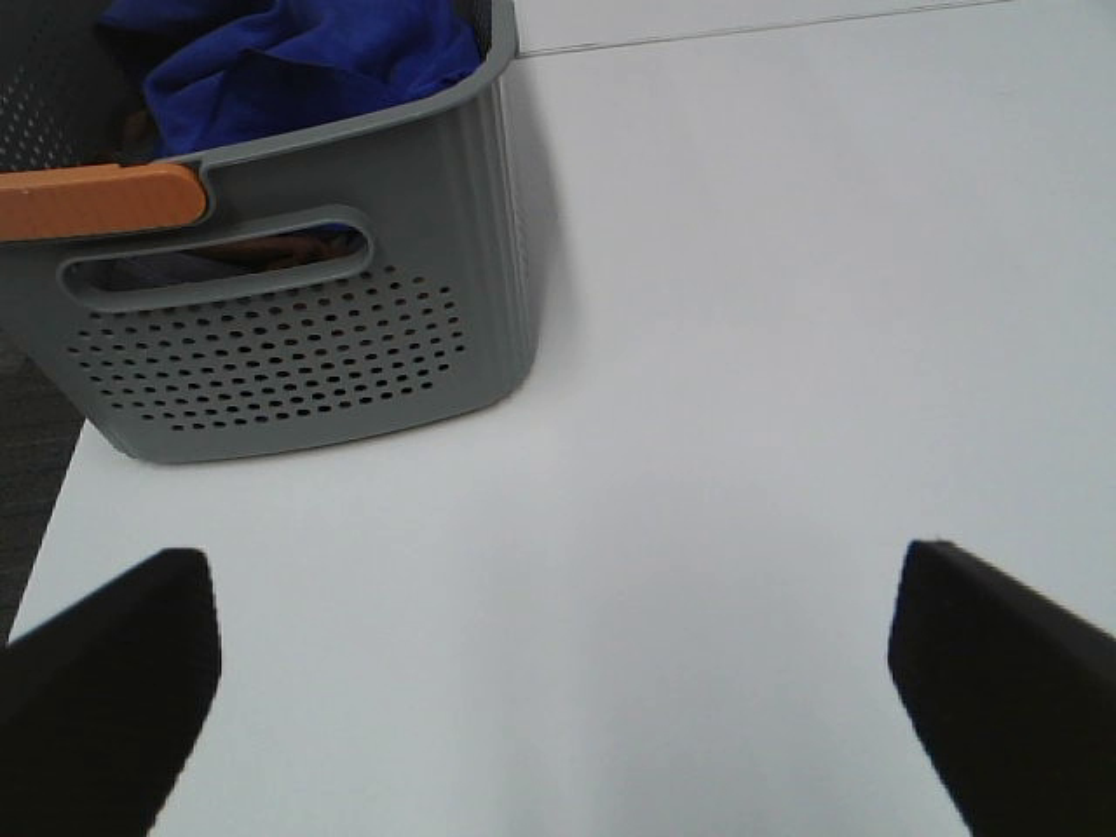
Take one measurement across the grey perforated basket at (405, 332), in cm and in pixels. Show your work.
True size ~ 23.0 cm
Edge pixels: (81, 411), (510, 184)
Size in pixels = sqrt((510 - 81)**2 + (411 - 184)**2) = 485 px
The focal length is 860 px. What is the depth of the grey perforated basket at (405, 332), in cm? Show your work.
Depth = focal length * true size / size in pixels = 860 * 23.0 / 485 = 40.8 cm
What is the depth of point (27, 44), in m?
0.473
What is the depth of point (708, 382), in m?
0.462
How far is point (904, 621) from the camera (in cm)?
11.9
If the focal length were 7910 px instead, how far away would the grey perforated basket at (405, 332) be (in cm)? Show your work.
Depth = focal length * true size / size in pixels = 7910 * 23.0 / 485 = 375.1 cm
